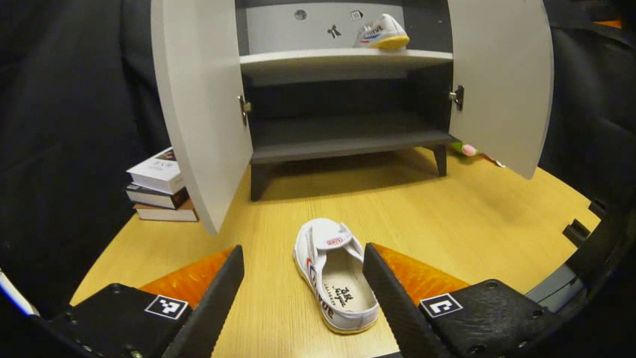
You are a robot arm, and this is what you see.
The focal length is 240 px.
What's the depth of pixel [159, 173] in this frame? No need to be exact. -> Roughly 412 mm from the viewpoint.
When you look at this picture and think about how far things are from the camera, which would you say is nearer, the table at pixel [467, 227] or pixel [318, 19]? -> Going with the table at pixel [467, 227].
